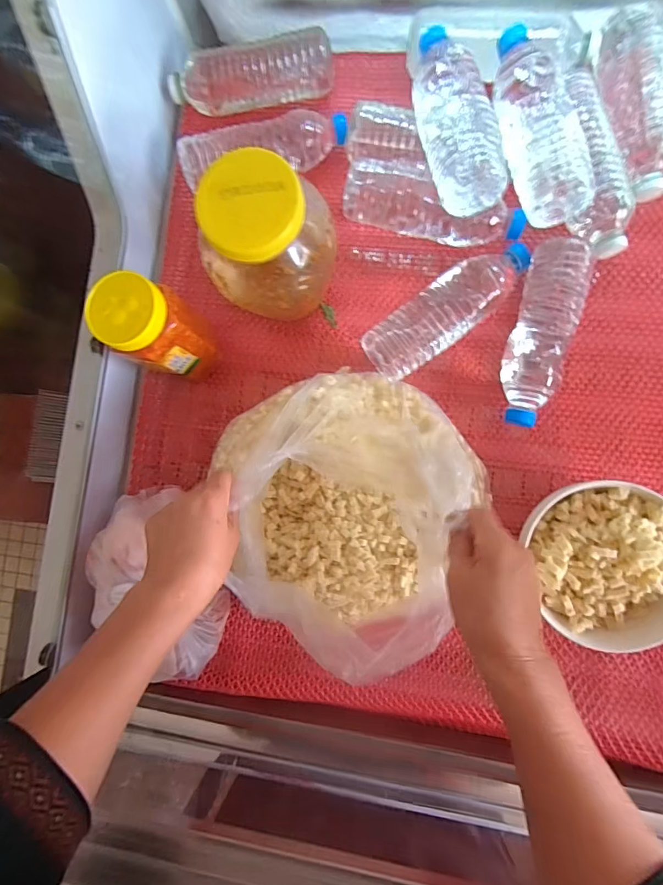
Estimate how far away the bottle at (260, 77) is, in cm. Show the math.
Edges: (169, 92), (332, 59)
Physical size ≈ 20.5 cm
Size in the image = sqrt((332 - 169)^2 + (92 - 59)^2) = 166 px
Focal length ≈ 430 px
Depth = focal length * physical size / size in the image = 430 * 20.5 / 166 = 53.1 cm
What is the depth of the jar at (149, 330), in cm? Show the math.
Edges: (87, 294), (215, 357)
Physical size ≈ 15.0 cm
Size in the image = sqrt((215 - 87)^2 + (357 - 294)^2) = 143 px
Depth = focal length * physical size / size in the image = 430 * 15.0 / 143 = 45.1 cm
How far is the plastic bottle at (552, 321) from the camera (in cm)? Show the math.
Edges: (570, 236), (516, 425)
Physical size ≈ 21.7 cm
Size in the image = sqrt((570 - 516)^2 + (425 - 236)^2) = 197 px
Depth = focal length * physical size / size in the image = 430 * 21.7 / 197 = 47.4 cm
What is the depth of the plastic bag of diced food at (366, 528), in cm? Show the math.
Edges: (348, 372), (350, 685)
Physical size ≈ 31.6 cm
Size in the image = sqrt((350 - 348)^2 + (685 - 372)^2) = 313 px
Depth = focal length * physical size / size in the image = 430 * 31.6 / 313 = 43.4 cm
